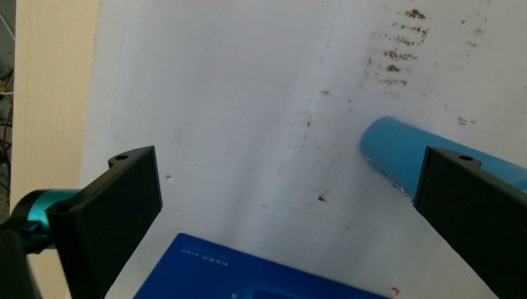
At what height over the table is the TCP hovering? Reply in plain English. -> I'd estimate 143 mm.
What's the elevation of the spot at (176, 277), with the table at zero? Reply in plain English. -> It's 62 mm up.
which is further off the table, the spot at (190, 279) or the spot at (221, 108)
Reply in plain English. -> It's the spot at (190, 279).
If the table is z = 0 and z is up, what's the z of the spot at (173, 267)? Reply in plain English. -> It's 51 mm up.
